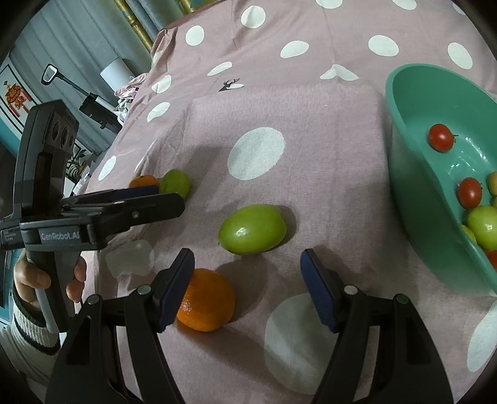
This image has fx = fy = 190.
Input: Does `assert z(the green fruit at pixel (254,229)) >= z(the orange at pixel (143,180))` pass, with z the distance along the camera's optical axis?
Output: No
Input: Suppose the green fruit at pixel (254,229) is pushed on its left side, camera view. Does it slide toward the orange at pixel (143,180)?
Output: No
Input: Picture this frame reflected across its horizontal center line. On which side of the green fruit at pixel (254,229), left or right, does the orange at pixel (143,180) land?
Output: Left
